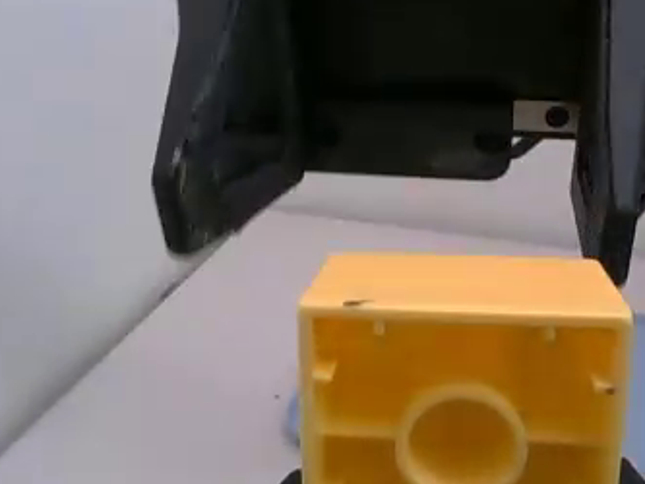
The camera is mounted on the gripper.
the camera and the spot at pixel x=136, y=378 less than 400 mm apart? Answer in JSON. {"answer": false}
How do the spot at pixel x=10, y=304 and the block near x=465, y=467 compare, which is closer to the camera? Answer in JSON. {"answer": "block near x=465, y=467"}
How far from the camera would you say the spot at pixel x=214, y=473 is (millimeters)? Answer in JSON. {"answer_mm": 557}
